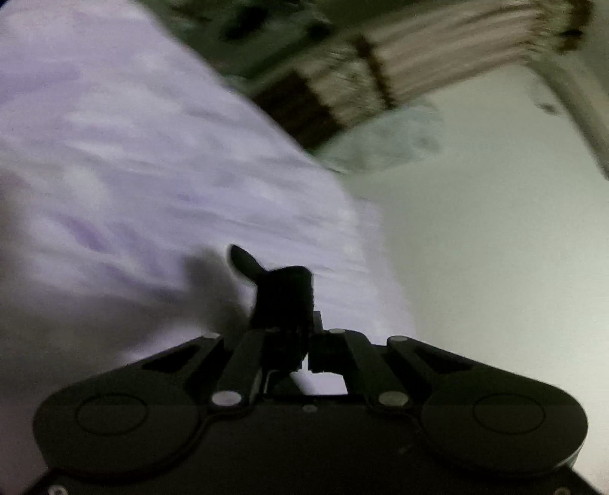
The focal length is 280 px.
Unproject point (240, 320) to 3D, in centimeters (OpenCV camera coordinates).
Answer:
(-5.9, 5.9, 22.1)

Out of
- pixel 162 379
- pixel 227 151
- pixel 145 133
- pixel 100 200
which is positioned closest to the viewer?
pixel 162 379

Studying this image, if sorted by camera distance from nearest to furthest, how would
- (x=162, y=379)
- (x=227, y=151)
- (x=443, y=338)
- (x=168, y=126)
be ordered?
(x=162, y=379) → (x=168, y=126) → (x=227, y=151) → (x=443, y=338)

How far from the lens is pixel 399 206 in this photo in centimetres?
150.0

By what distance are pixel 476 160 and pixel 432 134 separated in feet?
0.951

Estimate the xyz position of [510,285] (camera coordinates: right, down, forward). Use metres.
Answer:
(1.057, 0.197, 1.230)

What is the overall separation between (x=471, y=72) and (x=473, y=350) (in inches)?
60.18

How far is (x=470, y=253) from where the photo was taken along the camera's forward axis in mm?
1337

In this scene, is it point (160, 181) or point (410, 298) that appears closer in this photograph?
point (160, 181)

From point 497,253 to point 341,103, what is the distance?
110.3 centimetres

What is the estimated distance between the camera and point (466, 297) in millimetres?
1323

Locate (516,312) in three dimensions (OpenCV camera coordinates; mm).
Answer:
(1092, 341, 1202)

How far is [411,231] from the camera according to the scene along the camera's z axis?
4.811ft

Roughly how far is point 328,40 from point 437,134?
75.9cm

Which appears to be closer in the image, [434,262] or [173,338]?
[173,338]

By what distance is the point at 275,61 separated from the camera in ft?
4.248

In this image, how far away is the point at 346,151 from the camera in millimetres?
1438

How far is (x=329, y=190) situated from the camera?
2.092 feet

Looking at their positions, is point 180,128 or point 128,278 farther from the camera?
point 180,128

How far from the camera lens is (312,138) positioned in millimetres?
1383

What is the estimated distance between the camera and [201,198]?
9.27 inches

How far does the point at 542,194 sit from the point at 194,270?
169.7cm

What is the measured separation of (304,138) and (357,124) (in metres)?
0.288
